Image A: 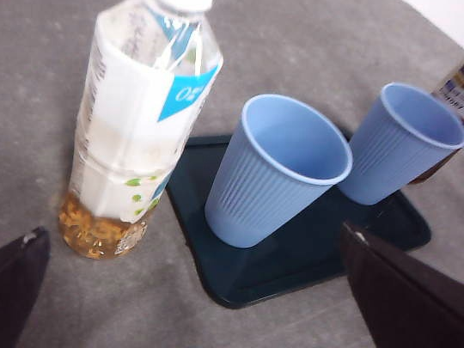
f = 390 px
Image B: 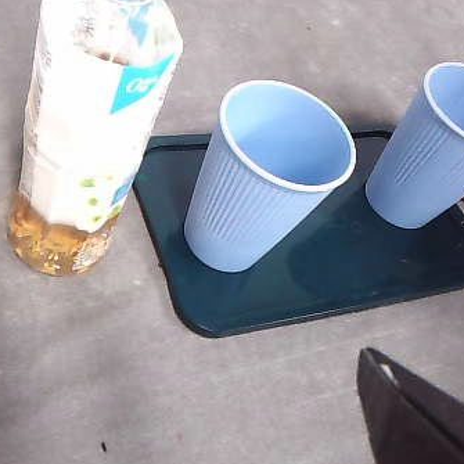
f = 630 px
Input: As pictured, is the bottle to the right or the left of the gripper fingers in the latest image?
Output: Left
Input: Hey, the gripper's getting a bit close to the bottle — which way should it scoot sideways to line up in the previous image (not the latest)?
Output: Left
